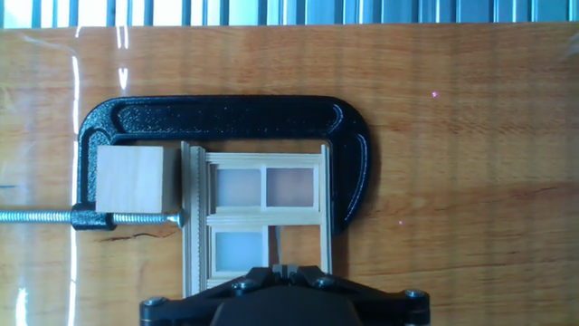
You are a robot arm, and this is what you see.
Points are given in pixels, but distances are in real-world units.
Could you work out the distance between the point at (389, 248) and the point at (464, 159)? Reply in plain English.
The actual distance between the point at (389, 248) and the point at (464, 159) is close to 12.1 centimeters.
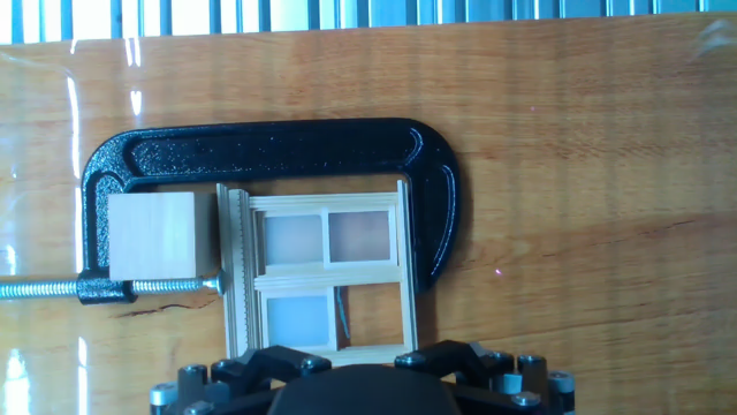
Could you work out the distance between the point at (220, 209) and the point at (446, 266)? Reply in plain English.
The actual distance between the point at (220, 209) and the point at (446, 266) is close to 18.6 centimeters.
